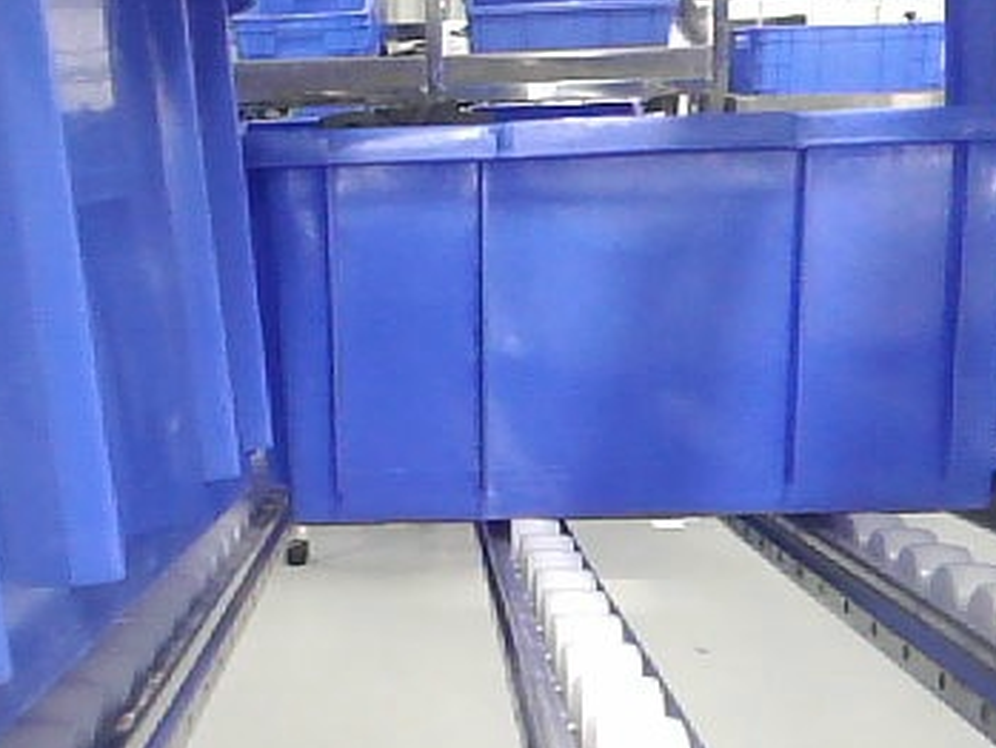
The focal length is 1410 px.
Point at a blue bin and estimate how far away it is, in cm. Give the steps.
Location: (729, 309)
Edges: (653, 119), (663, 510)
Size in pixels = √((663 − 653)² + (510 − 119)²) = 391 px
Physical size ≈ 17.2 cm
Distance from the camera = focal length × physical size ÷ size in pixels = 1410 × 17.2 ÷ 391 = 62.0 cm
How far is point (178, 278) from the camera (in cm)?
50.6
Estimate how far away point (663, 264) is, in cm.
61.4
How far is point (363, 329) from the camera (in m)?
0.62
